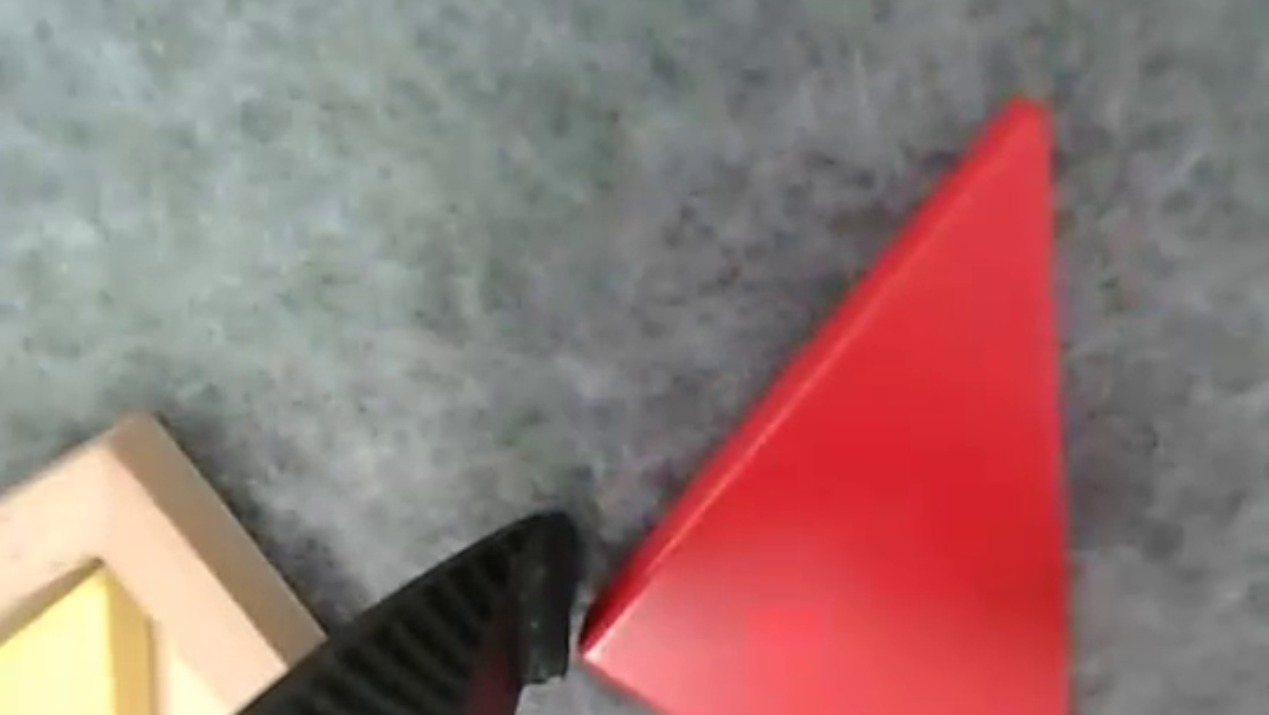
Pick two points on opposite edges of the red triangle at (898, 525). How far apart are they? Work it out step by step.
Real size ≈ 3.8 cm
Endpoints: (652, 534), (1063, 520)
Size in pixels = √((1063 − 652)² + (534 − 520)²) = 411 px
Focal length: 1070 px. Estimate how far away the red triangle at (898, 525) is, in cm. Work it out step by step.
Distance from the camera = focal length × real size / size in pixels = 1070 × 3.8 / 411 = 9.9 cm
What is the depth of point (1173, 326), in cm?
9.7
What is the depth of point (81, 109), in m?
0.100
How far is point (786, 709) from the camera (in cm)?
10.8
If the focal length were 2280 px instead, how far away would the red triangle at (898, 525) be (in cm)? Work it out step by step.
Distance from the camera = focal length × real size / size in pixels = 2280 × 3.8 / 411 = 21.1 cm
